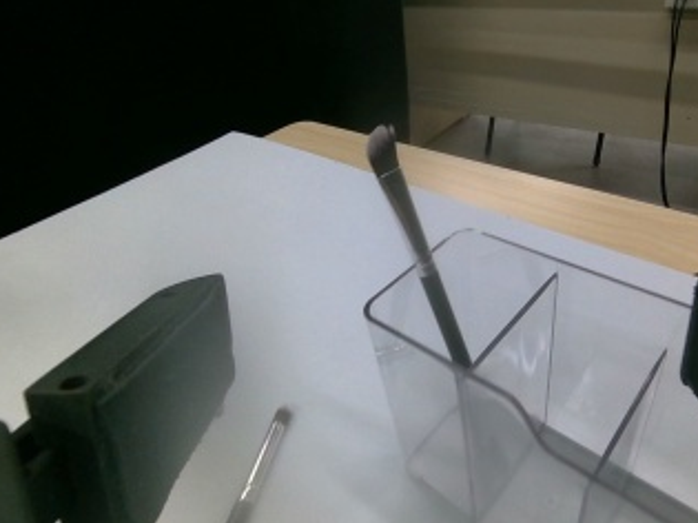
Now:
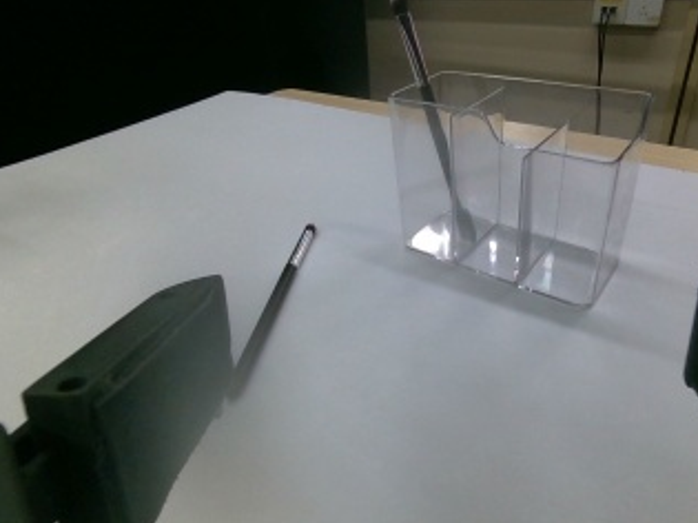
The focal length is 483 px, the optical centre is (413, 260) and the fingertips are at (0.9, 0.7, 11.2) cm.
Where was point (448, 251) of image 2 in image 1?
[465, 500]
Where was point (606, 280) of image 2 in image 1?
out of view
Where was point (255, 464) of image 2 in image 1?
out of view
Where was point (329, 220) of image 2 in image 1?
[309, 391]
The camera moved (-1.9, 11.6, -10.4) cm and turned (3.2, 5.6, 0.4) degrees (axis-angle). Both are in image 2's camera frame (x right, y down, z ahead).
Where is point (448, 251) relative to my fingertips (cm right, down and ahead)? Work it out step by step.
Match in image 1: (465, 500)
Lens distortion: small
Corrected for the turn = (465, 500) rotated by (-3.2, -5.6, -0.4) degrees = (420, 533)
Parallax in y = 533 - 251 = 282 px
Pixels from centre = 533 - 260 = 273 px
Depth = (focal length · move down - pixels from centre · move ahead) / parallax = (483 · 11.6 - 273 · (-10.4)) / 282 = (5602.8 - (-2839.2)) / 282 = 8442 / 282 = 29.9 cm
Right of the camera = (x - centre x) · depth / focal length = (448 - 413) · 29.9 / 483 = 2.2 cm
Down from the camera = (y - centre y) · depth / focal length = (251 - 260) · 29.9 / 483 = -0.6 cm
Offset = (right, down, depth) - fingertips = (2.2, -0.6, 29.9) - (0.9, 0.7, 11.2) = (1.3, -1.3, 18.7) cm
If I closed now, would that point be between the fingertips? no
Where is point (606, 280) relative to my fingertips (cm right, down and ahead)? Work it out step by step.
Match in image 1: out of view, so can't triangulate
Estimated depth ≈ 26.8 cm
Right of the camera = (x - centre x) · depth / focal length = (606 - 413) · 26.8 / 483 = 10.7 cm
Down from the camera = (y - centre y) · depth / focal length = (280 - 260) · 26.8 / 483 = 1.1 cm
Offset = (right, down, depth) - fingertips = (10.7, 1.1, 26.8) - (0.9, 0.7, 11.2) = (9.8, 0.4, 15.6) cm
If I closed now, would that point be between the fingertips? no
